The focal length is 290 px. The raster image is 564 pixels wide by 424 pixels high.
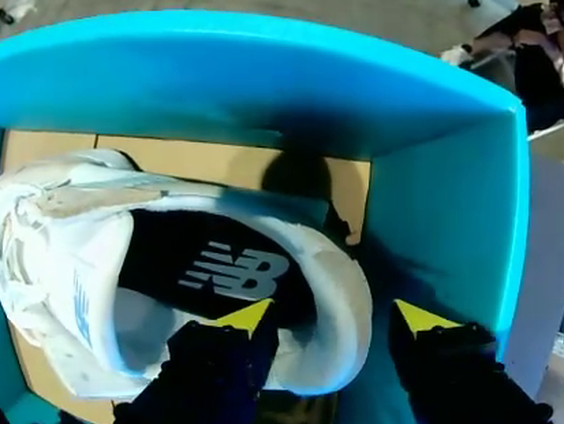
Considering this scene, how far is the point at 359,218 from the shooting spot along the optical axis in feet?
0.65

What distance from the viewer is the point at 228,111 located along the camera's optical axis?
118 mm

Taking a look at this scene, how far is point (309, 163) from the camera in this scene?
7.62 inches

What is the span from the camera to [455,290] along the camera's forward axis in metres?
0.09

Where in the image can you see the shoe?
(85,270)

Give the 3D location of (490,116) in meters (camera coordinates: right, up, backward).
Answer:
(0.066, 0.031, -0.071)

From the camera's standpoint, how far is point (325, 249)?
0.315 feet

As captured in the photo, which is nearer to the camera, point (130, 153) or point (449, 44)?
point (130, 153)

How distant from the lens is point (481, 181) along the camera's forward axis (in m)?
0.08

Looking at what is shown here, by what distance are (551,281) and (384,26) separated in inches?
45.47

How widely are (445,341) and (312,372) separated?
0.04 metres

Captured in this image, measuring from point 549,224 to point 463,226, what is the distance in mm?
266

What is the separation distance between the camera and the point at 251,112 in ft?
0.39

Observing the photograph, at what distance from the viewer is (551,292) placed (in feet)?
0.73

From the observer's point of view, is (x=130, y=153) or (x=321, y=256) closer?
(x=321, y=256)

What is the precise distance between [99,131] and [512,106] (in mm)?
237

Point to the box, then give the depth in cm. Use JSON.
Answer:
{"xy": [221, 78], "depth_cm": 8.4}

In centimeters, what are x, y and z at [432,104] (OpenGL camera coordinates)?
(4.6, 3.4, -7.7)

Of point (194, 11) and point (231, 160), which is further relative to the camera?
point (231, 160)
